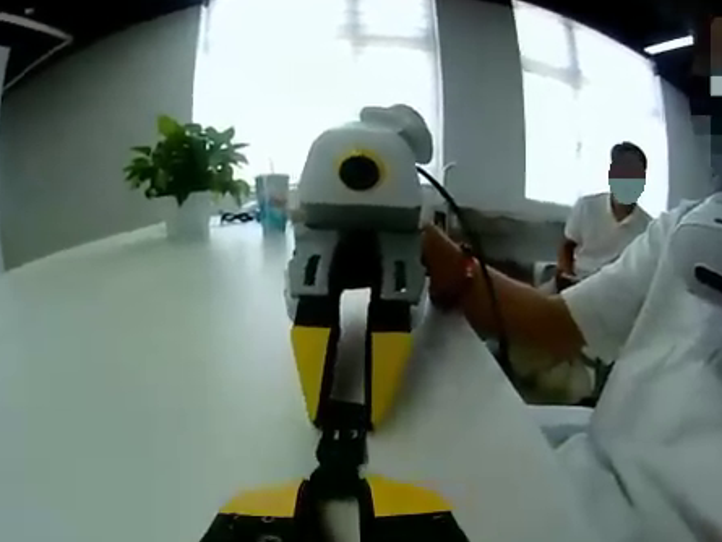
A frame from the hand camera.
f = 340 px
Input: Which is at less depth: the surface at (x=388, y=216) or the surface at (x=554, y=78)?
A: the surface at (x=388, y=216)
B: the surface at (x=554, y=78)
Output: A
Input: Which one is closer up, the surface at (x=279, y=140) or the surface at (x=273, y=375)?
A: the surface at (x=279, y=140)
B: the surface at (x=273, y=375)
Output: B
Input: Depth of the surface at (x=75, y=120) from the viewer?
A: 1.10 metres
B: 0.64 metres
C: 1.88 metres
Output: C
Input: Please tell me the depth of the surface at (x=513, y=55) as seen from the camera.
A: 18.27 metres
B: 8.80 metres
C: 4.24 metres
D: 2.04 metres
Output: D
Input: Roughly how far is the surface at (x=279, y=140) from the surface at (x=273, y=375) in the actual scene?
A: 4.64 metres
B: 2.28 metres
Output: B
